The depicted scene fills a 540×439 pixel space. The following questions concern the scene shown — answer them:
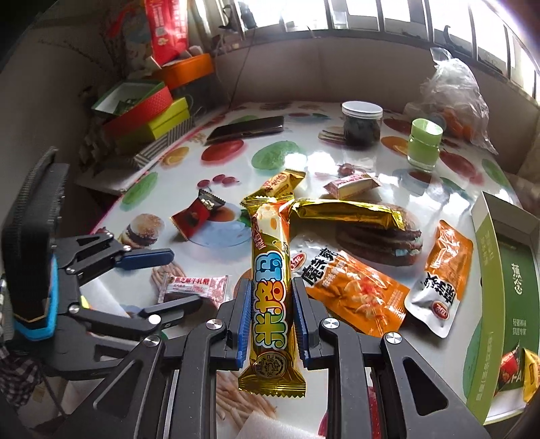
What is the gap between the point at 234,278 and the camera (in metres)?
0.185

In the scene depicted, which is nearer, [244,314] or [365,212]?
[244,314]

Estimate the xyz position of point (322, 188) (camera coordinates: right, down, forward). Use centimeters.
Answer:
(6.4, -5.0, 24.1)

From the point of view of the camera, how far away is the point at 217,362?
6.4 centimetres

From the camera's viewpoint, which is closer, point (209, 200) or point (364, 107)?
point (209, 200)

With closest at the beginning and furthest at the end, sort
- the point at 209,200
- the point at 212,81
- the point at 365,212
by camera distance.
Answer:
the point at 365,212 < the point at 209,200 < the point at 212,81

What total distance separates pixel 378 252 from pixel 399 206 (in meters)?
0.073

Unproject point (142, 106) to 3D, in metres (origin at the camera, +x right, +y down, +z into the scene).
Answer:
(-0.290, -0.284, 0.349)

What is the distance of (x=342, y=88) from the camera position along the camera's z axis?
1.460 ft

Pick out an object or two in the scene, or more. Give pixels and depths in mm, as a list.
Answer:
- gold snack bar (271, 287): 107 mm

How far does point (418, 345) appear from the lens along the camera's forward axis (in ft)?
0.363

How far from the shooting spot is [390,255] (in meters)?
0.167

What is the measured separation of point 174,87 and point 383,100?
0.578 meters

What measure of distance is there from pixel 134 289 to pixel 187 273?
3.00 inches

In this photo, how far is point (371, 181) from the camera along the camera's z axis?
0.213m

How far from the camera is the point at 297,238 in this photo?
0.196 meters

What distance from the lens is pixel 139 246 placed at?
23.9cm

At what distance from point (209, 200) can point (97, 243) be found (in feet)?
0.449
